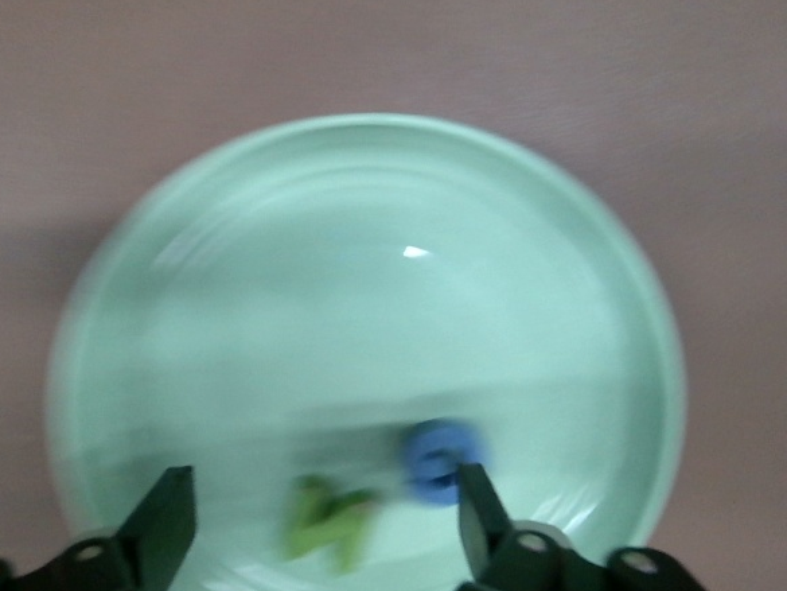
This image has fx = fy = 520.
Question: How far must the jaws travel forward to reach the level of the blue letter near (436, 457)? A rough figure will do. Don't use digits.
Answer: two centimetres

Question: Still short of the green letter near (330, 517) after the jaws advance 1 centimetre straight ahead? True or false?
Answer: true

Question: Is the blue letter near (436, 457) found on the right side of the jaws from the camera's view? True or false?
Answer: true

